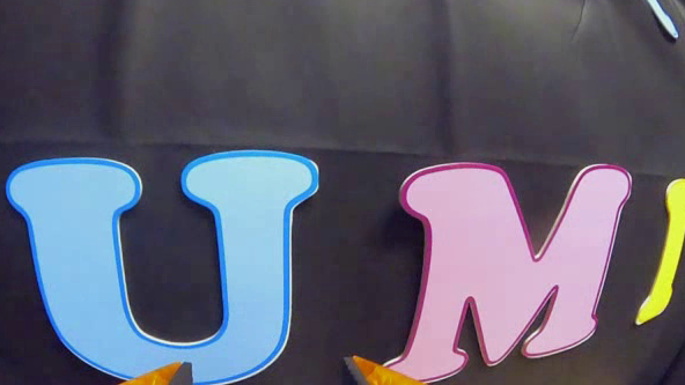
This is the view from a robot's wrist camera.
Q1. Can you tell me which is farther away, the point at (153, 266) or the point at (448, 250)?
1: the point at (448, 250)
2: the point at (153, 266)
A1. 1

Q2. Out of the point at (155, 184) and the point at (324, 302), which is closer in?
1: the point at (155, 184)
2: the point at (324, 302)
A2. 1

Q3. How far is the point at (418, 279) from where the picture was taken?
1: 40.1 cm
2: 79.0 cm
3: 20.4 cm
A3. 1

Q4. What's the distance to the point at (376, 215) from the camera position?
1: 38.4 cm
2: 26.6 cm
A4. 1

